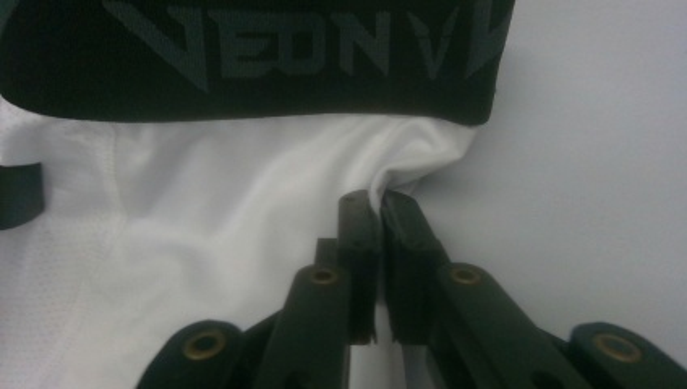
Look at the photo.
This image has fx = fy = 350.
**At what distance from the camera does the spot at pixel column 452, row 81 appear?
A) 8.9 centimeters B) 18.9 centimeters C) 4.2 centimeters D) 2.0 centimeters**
A) 8.9 centimeters

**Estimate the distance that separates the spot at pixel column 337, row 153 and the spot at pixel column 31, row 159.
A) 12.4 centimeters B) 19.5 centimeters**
A) 12.4 centimeters

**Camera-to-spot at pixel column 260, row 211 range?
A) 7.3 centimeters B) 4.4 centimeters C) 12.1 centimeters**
C) 12.1 centimeters

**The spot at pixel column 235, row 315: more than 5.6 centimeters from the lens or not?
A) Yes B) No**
A) Yes

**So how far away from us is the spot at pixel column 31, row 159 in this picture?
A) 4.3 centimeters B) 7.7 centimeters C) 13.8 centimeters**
C) 13.8 centimeters

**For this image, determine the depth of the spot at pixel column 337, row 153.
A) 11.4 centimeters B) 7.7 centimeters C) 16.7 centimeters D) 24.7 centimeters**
A) 11.4 centimeters

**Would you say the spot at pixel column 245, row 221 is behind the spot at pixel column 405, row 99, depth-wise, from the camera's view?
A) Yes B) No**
A) Yes

